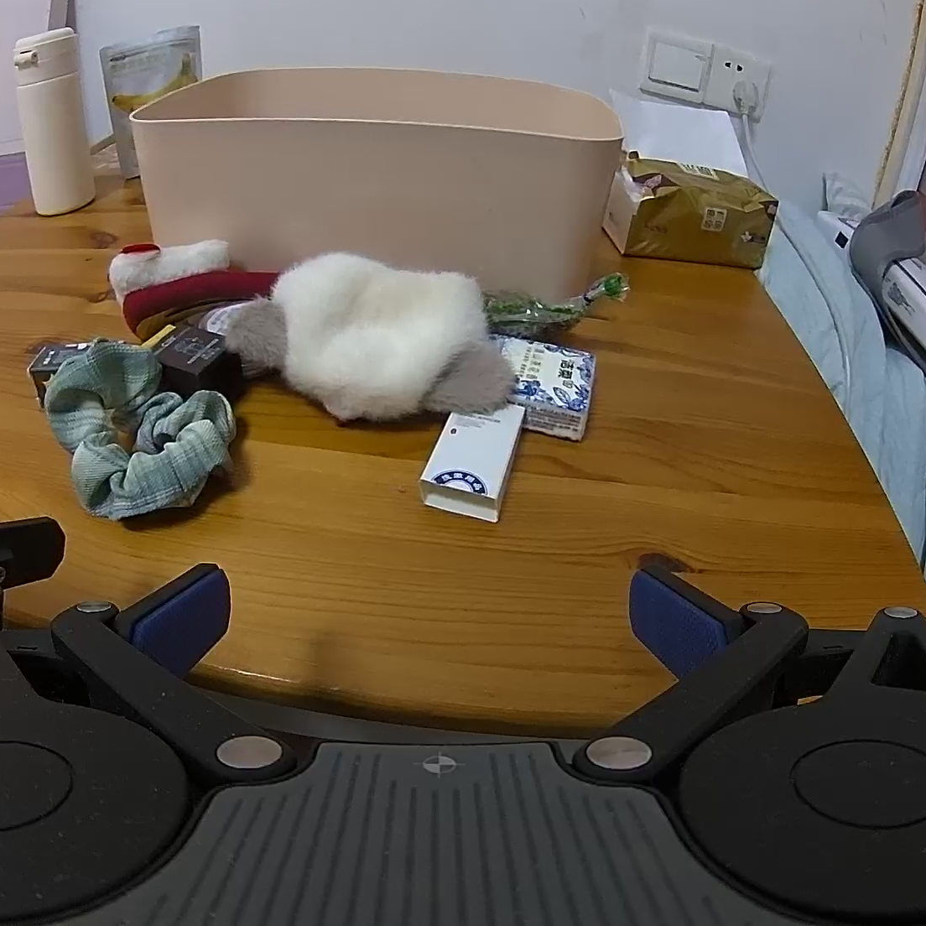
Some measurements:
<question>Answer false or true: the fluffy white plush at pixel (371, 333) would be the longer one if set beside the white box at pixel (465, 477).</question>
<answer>True.</answer>
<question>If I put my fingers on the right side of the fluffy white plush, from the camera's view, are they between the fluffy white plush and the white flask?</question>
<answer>No.</answer>
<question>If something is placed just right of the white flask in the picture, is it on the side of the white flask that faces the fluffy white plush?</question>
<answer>Yes.</answer>
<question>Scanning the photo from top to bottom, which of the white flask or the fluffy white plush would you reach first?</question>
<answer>The white flask.</answer>
